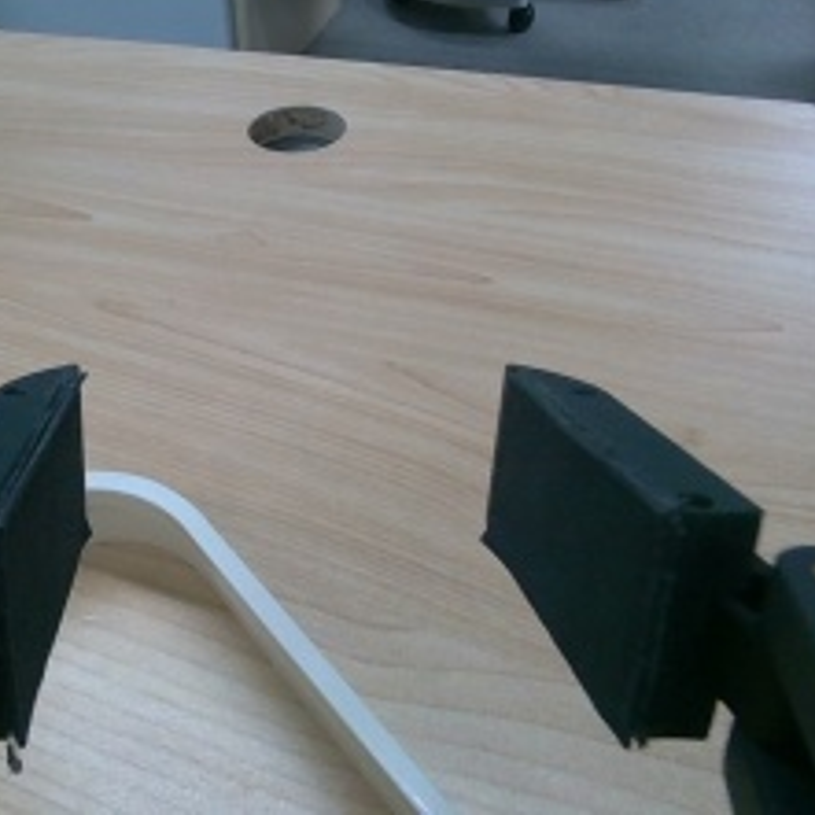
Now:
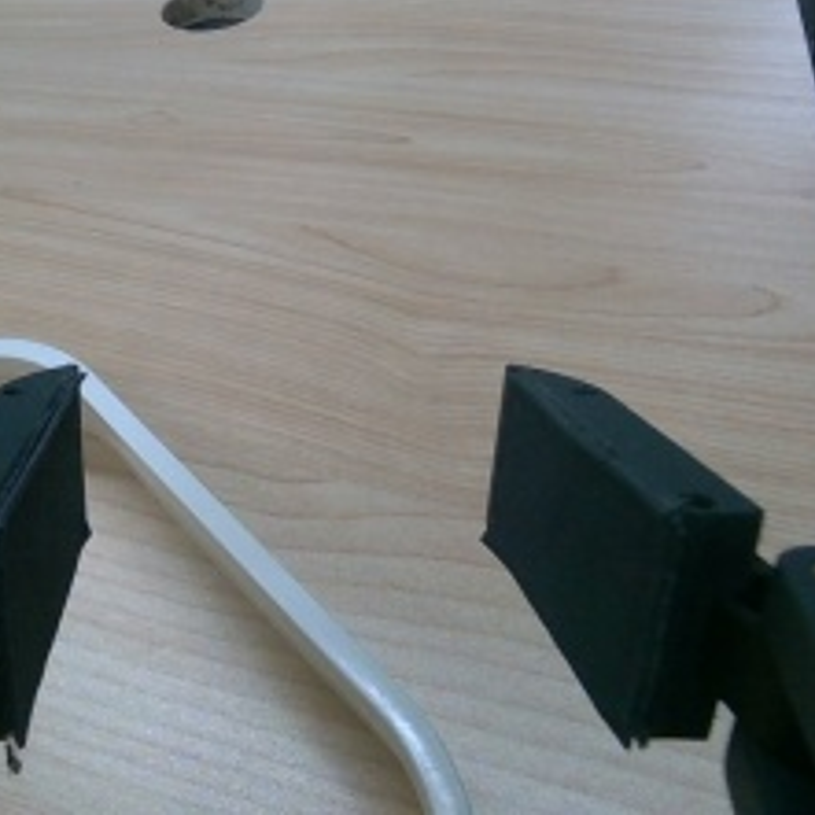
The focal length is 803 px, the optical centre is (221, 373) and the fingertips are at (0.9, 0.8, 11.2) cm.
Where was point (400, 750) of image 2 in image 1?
out of view
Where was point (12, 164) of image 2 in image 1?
[107, 275]
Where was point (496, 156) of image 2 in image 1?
[575, 303]
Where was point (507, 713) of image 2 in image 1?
out of view
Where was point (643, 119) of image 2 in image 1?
[720, 275]
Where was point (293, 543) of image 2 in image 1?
[383, 693]
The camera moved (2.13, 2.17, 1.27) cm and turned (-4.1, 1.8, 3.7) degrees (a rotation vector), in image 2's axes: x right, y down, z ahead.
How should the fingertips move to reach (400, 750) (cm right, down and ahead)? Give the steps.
Match in image 1: out of view, so can't triangulate
Depth ≈ 14.4 cm
Right of the camera = (x - centre x) · depth / focal length = (400 - 221) · 14.4 / 803 = 3.2 cm
Down from the camera = (y - centre y) · depth / focal length = (750 - 373) · 14.4 / 803 = 6.8 cm
Offset = (right, down, depth) - fingertips = (3.2, 6.8, 14.4) - (0.9, 0.8, 11.2) = (2.3, 6.0, 3.2) cm
Would the fingertips close on that exact spot? no
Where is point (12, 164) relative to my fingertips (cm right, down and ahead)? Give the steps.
Match in image 1: (107, 275)
Lens distortion: small
Without the rotation = (107, 275) rotated by (4.1, -1.8, -3.7) degrees = (72, 224)
Shift in x = 72 - 12 = 60 px
Pixels from centre = 72 - 221 = -149 px
Depth = (focal length · move right - pixels from centre · move ahead) / shift = (803 · 2.13 - (-149) · 1.27) / 60 = (1710.39 - (-189.23)) / 60 = 1899.62 / 60 = 31.7 cm
Right of the camera = (x - centre x) · depth / focal length = (12 - 221) · 31.7 / 803 = -8.3 cm
Down from the camera = (y - centre y) · depth / focal length = (164 - 373) · 31.7 / 803 = -8.3 cm
Offset = (right, down, depth) - fingertips = (-8.3, -8.3, 31.7) - (0.9, 0.8, 11.2) = (-9.2, -9.1, 20.5) cm
Would the fingertips close on that exact spot? no
